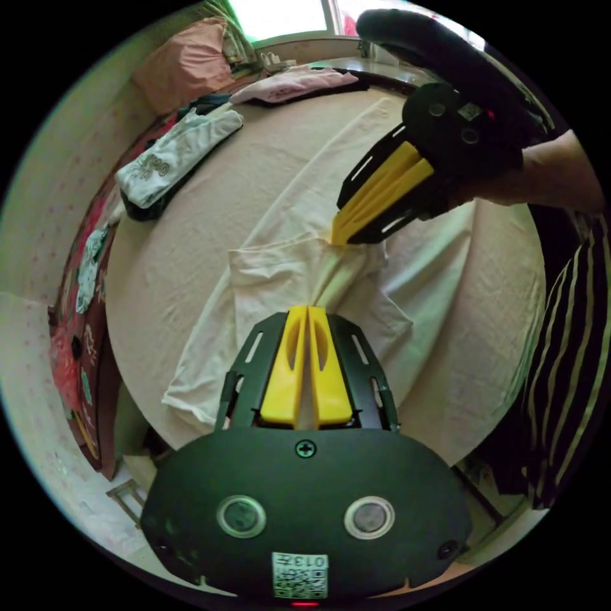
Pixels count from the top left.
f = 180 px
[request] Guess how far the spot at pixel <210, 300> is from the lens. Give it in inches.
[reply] The depth is 7.9 in.
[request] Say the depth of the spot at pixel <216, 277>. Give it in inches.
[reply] Roughly 8.1 in.
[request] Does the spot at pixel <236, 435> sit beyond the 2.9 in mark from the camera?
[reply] No
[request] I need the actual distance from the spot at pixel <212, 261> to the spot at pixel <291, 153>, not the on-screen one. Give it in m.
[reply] About 0.210 m.
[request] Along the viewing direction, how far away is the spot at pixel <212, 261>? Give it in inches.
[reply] Approximately 8.2 in.
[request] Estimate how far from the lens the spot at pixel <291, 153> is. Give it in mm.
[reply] Depth: 219 mm.
